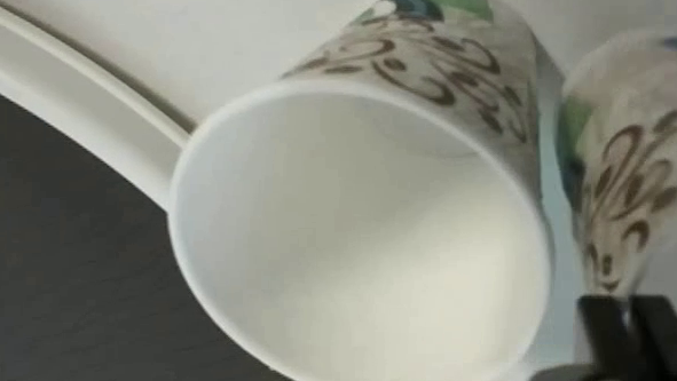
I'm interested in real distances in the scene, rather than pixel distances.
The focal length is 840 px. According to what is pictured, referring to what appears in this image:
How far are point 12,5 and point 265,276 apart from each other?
0.520 feet

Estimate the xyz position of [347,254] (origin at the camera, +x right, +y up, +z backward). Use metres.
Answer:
(0.003, -0.018, -0.242)

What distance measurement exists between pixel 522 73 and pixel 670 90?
0.05 m

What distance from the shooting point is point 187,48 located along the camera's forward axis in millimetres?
306

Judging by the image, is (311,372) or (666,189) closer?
(666,189)

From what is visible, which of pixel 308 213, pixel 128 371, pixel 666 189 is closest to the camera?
pixel 666 189

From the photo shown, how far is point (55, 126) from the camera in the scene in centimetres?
29.5

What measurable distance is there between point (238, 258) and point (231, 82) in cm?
11.2

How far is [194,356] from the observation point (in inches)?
14.00

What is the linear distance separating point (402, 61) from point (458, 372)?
77 millimetres

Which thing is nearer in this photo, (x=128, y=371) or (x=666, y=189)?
(x=666, y=189)

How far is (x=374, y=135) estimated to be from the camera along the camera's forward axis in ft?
0.92

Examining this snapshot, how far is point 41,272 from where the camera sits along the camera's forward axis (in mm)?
353

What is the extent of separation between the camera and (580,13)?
0.856ft

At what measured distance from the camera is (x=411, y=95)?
173mm

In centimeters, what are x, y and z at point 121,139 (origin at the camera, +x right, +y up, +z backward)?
(-7.0, 1.6, -29.6)

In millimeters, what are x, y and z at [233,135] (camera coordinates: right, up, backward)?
(-22, 12, -189)

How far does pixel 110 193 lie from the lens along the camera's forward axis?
31.9 centimetres

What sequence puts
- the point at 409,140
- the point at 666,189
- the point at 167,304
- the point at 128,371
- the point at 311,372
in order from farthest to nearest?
the point at 128,371
the point at 167,304
the point at 409,140
the point at 311,372
the point at 666,189

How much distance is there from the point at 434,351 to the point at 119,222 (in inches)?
6.12

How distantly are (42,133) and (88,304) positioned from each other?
0.08 m

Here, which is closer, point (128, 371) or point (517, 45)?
point (517, 45)

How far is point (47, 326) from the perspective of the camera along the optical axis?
371 mm
